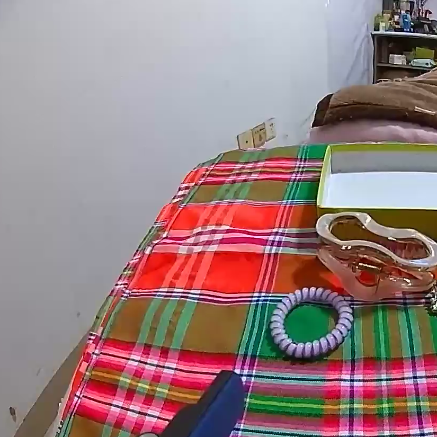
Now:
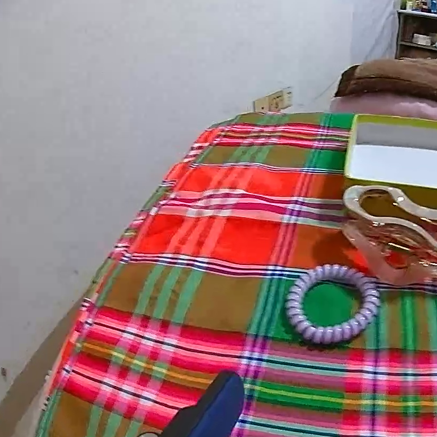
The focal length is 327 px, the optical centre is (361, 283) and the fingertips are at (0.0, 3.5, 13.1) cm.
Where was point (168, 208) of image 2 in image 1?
[161, 247]
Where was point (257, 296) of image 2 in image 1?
[244, 321]
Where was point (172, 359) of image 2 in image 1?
[172, 381]
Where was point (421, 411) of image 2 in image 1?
[396, 411]
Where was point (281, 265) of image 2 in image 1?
[265, 291]
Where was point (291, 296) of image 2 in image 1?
[274, 318]
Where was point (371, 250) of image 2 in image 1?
[344, 272]
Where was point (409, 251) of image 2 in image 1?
[377, 269]
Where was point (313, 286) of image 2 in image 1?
[293, 308]
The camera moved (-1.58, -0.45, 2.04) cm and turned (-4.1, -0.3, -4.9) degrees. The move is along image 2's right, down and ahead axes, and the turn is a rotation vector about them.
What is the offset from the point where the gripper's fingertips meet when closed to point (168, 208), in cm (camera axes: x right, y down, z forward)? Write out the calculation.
In image 1: (161, 247)
Lens distortion: too large to triangulate
Estimated depth ~ 23.9 cm
Right of the camera ~ -16.6 cm
Down from the camera ~ -6.4 cm
Offset = (right, down, depth) - fingertips = (-16.6, -6.4, 23.9) - (0.0, 3.5, 13.1) = (-16.6, -9.9, 10.8) cm
Would the fingertips close on that exact spot? no
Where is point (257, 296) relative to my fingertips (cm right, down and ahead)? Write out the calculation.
In image 1: (244, 321)
Lens distortion: too large to triangulate
Estimated depth ~ 19.1 cm
Right of the camera ~ -6.3 cm
Down from the camera ~ 0.8 cm
Offset = (right, down, depth) - fingertips = (-6.3, 0.8, 19.1) - (0.0, 3.5, 13.1) = (-6.3, -2.7, 6.0) cm
Would the fingertips close on that exact spot? no
